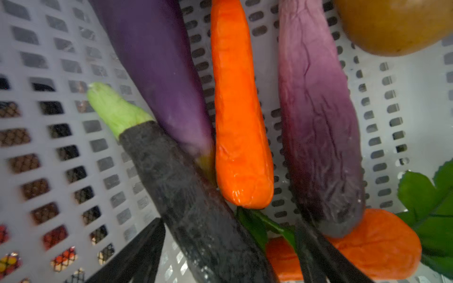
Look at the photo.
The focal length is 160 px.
Is the gripper more to the left than the purple eggplant at [318, 122] is?

yes

Lateral shift needed to align the end effector with the dark eggplant at [196, 208]? Tell me briefly.

For the dark eggplant at [196, 208]: 1.6 centimeters to the left.

Estimate depth: the purple eggplant at [318, 122]. Tell me briefly.

Maybe 8.5 centimeters.

Horizontal alignment with the orange-red round vegetable at [382, 242] requires moving which way, left or right? Tell me briefly.

From what I can see, right.

Which direction, left or right, aligns the end effector with the white basket at [49, 122]? Answer in a sentence.

I'd say left.

Tell me the end-effector-frame translation to the carrot at [240, 122]. Answer in a sentence.

It's 0.8 centimeters to the right, 5.3 centimeters up and 2.4 centimeters forward.

How far is the orange-red round vegetable at [382, 242] displaced vertically from the end effector's aim, in the end effector frame? Tell me briefly.

0.7 centimeters down relative to the gripper axis.

